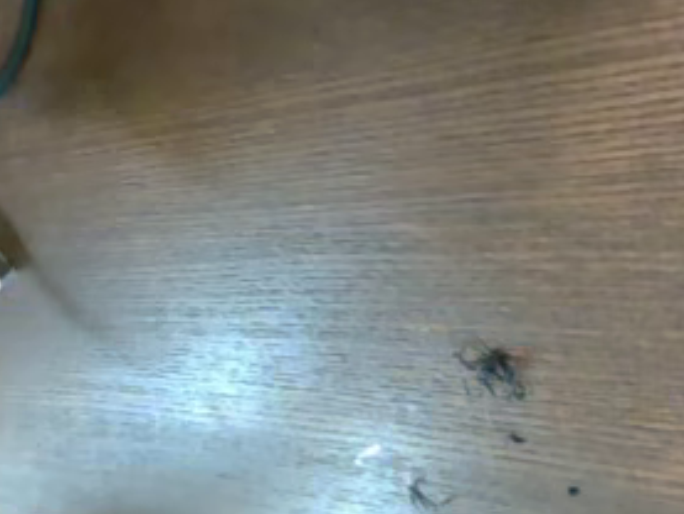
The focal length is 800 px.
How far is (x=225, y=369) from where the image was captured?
279 millimetres

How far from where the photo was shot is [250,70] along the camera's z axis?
231mm

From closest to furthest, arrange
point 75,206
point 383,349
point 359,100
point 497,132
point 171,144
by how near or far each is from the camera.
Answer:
1. point 497,132
2. point 359,100
3. point 383,349
4. point 171,144
5. point 75,206

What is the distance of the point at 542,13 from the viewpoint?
0.586 ft

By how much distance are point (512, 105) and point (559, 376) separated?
71mm

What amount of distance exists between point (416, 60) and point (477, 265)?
0.179 ft

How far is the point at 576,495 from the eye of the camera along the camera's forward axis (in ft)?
0.697

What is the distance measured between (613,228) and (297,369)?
4.55 inches

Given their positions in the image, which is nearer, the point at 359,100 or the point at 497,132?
the point at 497,132

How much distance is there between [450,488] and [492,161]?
0.332ft

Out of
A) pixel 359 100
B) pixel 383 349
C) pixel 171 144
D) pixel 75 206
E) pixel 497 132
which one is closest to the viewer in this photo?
pixel 497 132

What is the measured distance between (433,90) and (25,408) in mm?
257

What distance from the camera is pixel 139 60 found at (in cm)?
25.5

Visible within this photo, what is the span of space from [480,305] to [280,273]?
6.8 cm

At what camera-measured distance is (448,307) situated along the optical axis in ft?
0.714

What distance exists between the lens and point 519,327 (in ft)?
0.678

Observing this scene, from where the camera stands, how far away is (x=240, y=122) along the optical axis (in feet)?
0.786

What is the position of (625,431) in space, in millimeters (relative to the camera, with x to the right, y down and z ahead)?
(72, 44, 198)

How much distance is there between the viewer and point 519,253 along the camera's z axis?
200 millimetres

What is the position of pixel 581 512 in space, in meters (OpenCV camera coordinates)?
(0.065, 0.070, 0.213)

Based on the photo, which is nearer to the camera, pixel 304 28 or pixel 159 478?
pixel 304 28

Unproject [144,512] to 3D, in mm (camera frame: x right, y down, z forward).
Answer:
(-82, 107, 338)

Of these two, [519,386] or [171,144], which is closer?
[519,386]
